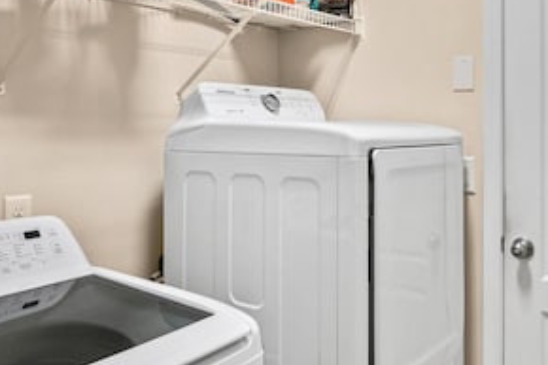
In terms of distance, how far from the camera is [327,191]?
5.01 feet

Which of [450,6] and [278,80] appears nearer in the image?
[450,6]

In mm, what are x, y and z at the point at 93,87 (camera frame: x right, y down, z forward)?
(-552, -295, 1887)

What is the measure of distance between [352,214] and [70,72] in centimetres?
96

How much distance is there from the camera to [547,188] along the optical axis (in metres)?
1.93

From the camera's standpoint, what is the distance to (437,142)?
1848mm

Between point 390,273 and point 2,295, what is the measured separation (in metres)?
0.93

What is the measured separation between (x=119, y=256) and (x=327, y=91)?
104cm

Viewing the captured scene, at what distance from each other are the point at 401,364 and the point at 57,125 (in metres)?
1.19

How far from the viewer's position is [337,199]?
1.51 m

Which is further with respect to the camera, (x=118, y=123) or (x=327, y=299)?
(x=118, y=123)

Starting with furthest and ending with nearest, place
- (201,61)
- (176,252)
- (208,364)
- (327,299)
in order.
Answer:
(201,61)
(176,252)
(327,299)
(208,364)

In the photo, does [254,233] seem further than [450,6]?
No

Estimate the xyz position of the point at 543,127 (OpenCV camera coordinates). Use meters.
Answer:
(0.88, -0.18, 1.91)

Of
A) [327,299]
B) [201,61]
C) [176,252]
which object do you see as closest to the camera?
[327,299]

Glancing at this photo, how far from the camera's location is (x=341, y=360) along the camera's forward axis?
152 cm

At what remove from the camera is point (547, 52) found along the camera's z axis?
1.89 metres

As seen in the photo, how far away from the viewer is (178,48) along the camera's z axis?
6.99ft

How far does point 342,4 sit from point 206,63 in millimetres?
619

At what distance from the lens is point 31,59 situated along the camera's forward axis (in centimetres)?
173

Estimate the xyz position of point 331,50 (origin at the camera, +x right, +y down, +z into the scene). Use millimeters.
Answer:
(236, -539, 2414)

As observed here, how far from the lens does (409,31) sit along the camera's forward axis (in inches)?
86.7

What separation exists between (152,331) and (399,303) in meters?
0.75
